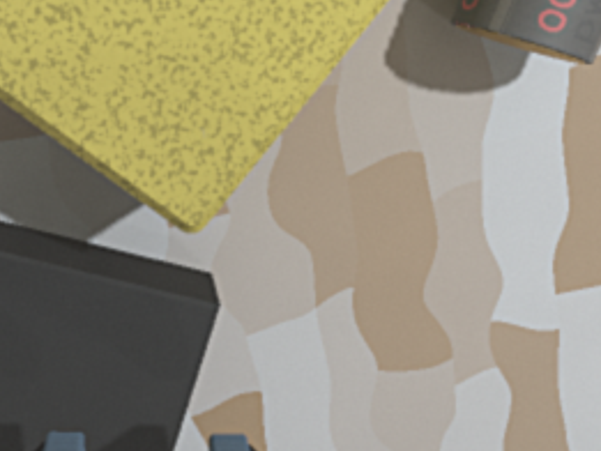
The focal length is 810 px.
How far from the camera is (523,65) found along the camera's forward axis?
178 millimetres

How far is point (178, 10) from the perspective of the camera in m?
0.121

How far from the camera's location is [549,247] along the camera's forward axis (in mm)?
191

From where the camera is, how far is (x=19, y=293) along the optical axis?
0.149 metres

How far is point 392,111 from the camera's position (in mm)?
175

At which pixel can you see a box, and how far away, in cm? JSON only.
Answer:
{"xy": [1, 376], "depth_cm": 15.3}

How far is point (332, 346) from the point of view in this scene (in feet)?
0.617
